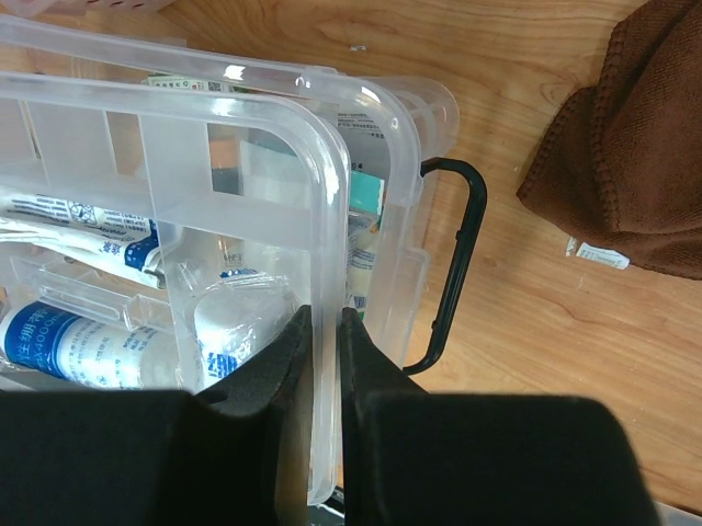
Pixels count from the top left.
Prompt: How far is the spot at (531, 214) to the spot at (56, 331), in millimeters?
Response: Straight line: 246 millimeters.

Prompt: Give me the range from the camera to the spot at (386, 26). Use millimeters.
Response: Around 225 millimeters.

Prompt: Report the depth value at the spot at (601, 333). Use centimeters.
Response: Approximately 24.7 centimeters.

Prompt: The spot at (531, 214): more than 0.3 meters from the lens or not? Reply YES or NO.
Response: NO

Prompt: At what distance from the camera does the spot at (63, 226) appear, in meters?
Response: It's about 0.192 meters away.

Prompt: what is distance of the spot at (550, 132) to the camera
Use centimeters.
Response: Somewhere near 21.3 centimeters.

